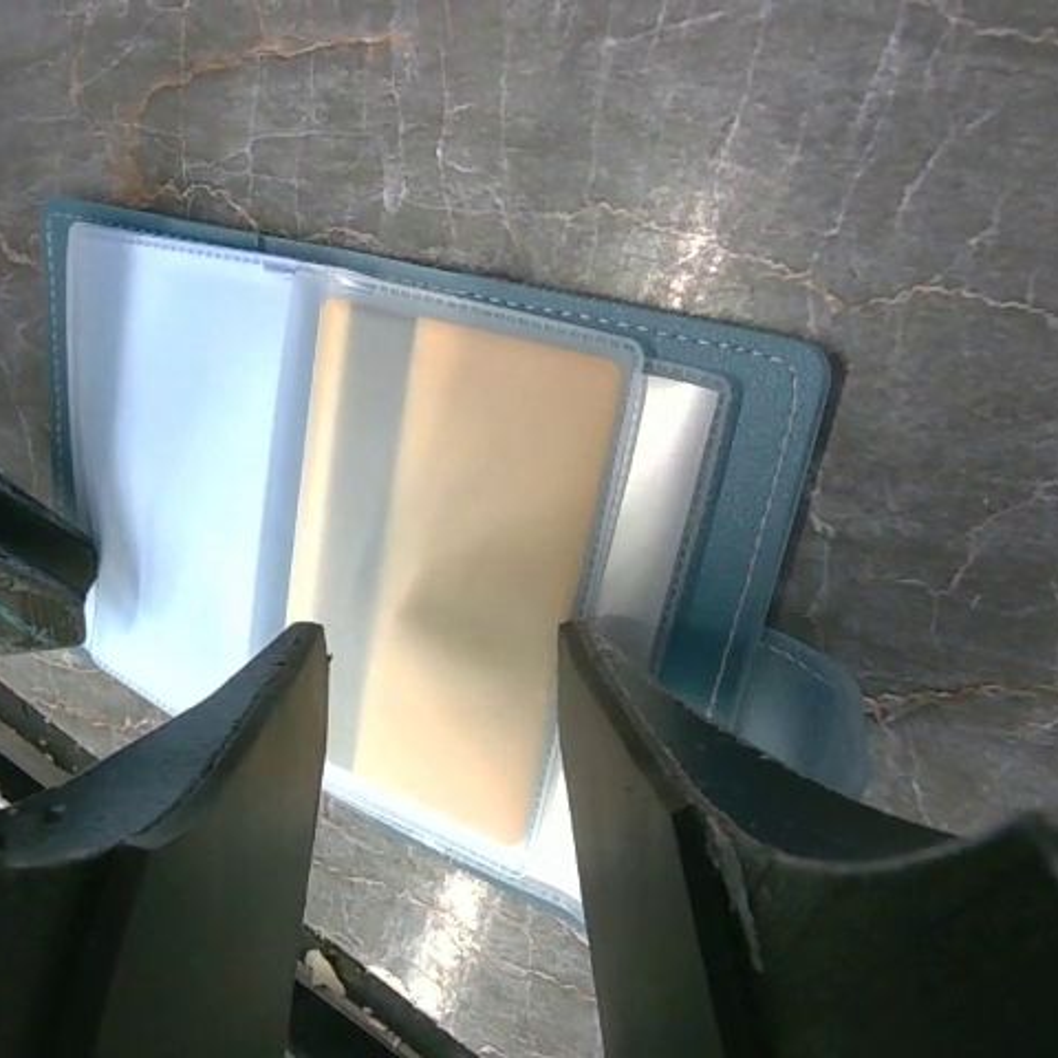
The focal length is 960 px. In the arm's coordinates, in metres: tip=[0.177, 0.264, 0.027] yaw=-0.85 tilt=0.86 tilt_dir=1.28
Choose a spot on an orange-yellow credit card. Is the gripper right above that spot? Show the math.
Orange-yellow credit card: at (490, 552)
Where the gripper would land: (496, 615)
Offset right in the picture ≈ -0.001 m
Offset up in the picture ≈ 0.011 m
Picture right, in the arm's axes = (cos(yaw), sin(yaw)) = (cos(-0.85), sin(-0.85)) = (0.660, -0.751)
Picture up, in the arm's axes = (-sin(yaw), cos(yaw)) = (0.751, 0.660)
Move = offset right · picture right + offset up · picture up = -0.001 · (0.660, -0.751) + 0.011 · (0.751, 0.660) = (0.008, 0.008) m
Target = tip + move = (0.177, 0.264) + (0.008, 0.008) = (0.185, 0.272) m
Length of the move = √(0.008² + 0.008²) = 0.011 m
Lined up (within 0.02 m)? 0.011 < 0.02, so yes
